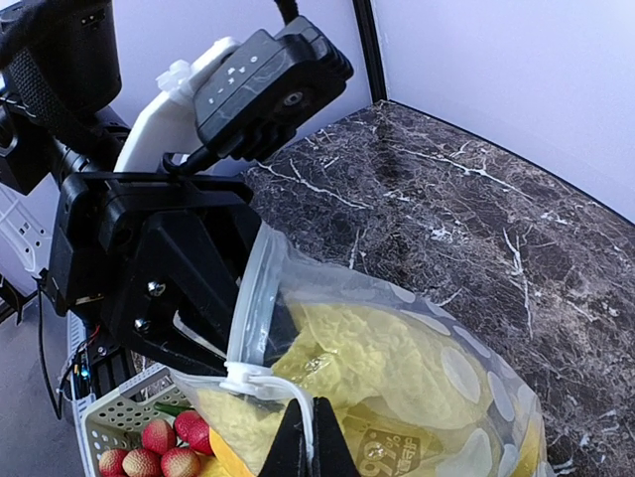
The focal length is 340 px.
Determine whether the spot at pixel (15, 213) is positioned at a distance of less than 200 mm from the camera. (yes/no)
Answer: No
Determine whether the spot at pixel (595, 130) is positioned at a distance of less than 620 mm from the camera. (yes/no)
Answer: Yes
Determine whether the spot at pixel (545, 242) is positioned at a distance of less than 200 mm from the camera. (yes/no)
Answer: No
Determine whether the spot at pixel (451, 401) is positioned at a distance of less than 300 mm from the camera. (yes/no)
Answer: Yes
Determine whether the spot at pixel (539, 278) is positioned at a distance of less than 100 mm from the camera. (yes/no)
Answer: No
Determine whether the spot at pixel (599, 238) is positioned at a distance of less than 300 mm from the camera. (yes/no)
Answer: No
